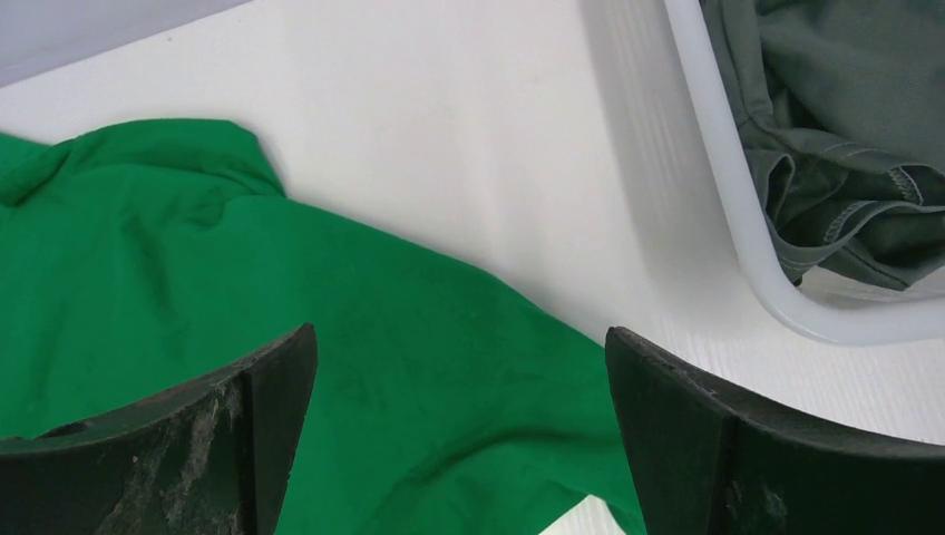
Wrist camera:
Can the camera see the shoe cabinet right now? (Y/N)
N
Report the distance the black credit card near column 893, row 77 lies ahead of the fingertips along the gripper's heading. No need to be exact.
I'd need a view that shows the black credit card, and this one doesn't.
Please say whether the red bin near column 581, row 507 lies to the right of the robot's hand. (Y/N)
I can't see the red bin here.
What is the forward (approach-axis) distance from the jaw tips to the green t-shirt near column 369, row 369? No need to be exact.
78 mm
Locate a dark grey shirt and estimate the distance from the camera (millimetres).
column 836, row 122, 224 mm
